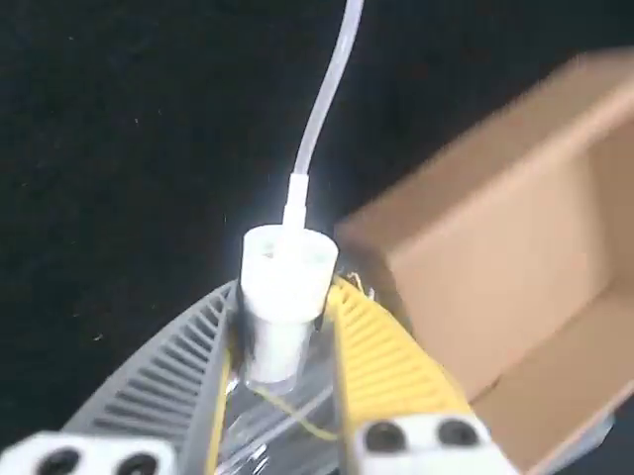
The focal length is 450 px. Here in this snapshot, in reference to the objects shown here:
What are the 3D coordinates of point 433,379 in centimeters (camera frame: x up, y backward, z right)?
(-3.1, -9.3, 2.6)

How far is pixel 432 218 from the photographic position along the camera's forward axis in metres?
0.173

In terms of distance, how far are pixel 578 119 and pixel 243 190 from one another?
0.137m

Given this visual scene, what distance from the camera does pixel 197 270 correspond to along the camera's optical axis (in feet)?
0.637

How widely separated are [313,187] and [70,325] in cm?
11.6

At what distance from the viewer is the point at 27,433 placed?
187mm

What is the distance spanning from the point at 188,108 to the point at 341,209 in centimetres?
8.0

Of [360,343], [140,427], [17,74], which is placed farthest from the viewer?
[17,74]

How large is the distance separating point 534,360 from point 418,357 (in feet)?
0.689

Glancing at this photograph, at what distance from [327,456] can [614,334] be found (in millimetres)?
182

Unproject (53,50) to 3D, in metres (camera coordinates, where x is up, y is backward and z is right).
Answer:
(0.064, -0.159, -0.089)

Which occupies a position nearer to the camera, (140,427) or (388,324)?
(140,427)

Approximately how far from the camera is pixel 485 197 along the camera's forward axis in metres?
0.168

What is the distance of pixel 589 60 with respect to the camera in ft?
0.722

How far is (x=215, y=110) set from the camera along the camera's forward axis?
0.181 m

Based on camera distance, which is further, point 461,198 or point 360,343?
point 461,198

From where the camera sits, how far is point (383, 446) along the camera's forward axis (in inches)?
3.05

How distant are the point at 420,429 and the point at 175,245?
5.36 inches

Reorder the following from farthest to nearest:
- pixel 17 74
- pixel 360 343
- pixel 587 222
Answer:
pixel 587 222, pixel 17 74, pixel 360 343

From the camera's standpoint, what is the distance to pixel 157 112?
175mm

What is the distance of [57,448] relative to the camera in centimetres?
6.9

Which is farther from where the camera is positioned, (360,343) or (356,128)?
(356,128)

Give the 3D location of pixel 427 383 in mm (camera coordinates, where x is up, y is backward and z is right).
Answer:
(-31, -92, 25)
